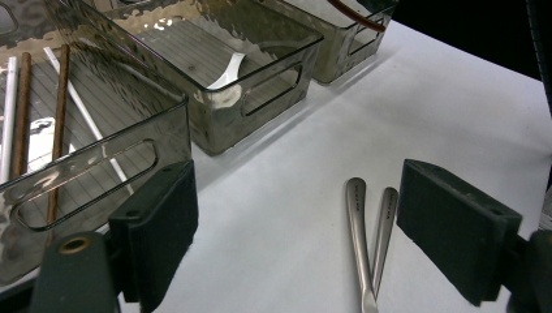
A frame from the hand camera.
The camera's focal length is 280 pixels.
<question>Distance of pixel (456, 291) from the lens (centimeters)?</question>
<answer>21.5</answer>
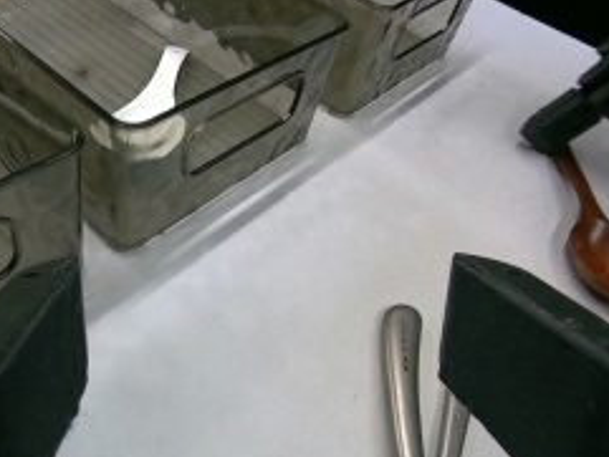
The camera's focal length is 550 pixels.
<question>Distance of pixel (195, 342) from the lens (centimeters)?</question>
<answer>23.2</answer>
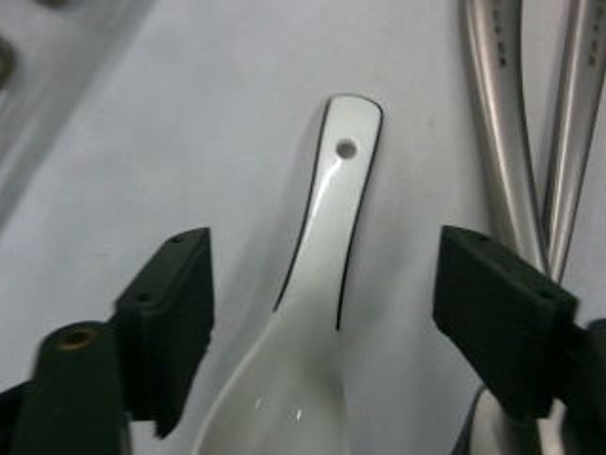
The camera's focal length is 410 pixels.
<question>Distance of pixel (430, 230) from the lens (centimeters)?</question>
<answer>12.6</answer>
